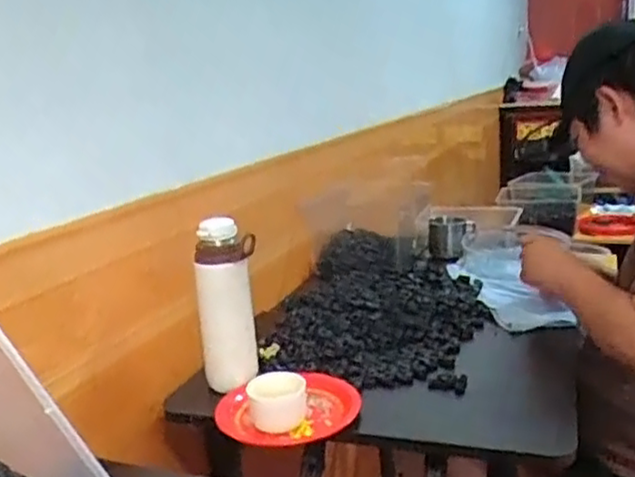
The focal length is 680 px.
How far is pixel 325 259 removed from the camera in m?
1.352

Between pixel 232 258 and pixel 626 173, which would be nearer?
pixel 232 258

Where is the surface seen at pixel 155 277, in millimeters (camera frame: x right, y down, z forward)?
(-221, 53, 924)

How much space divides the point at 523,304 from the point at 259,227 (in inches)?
19.39

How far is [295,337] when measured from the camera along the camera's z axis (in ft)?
3.288

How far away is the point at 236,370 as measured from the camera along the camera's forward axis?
88.3 cm

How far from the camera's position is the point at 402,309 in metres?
1.051

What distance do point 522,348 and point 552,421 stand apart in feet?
0.444

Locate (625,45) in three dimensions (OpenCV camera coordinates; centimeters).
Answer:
(51.2, -32.0, 112.7)

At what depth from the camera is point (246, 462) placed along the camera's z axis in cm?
92.4

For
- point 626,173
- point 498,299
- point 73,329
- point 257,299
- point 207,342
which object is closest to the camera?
point 73,329

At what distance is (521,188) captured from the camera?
8.994 feet

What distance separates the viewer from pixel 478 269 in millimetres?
1309

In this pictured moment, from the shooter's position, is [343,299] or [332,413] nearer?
[332,413]

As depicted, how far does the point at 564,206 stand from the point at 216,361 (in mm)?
2155

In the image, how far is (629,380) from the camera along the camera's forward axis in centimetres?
92.4

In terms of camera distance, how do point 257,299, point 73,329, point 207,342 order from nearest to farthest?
point 73,329, point 207,342, point 257,299

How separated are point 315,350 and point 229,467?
0.650ft

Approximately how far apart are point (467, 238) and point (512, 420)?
57.0cm

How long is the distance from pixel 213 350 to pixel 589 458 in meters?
0.524

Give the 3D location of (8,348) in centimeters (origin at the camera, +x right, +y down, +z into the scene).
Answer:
(-21.4, 7.6, 47.1)

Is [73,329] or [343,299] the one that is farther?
[343,299]

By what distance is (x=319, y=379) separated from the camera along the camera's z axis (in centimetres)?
88.1
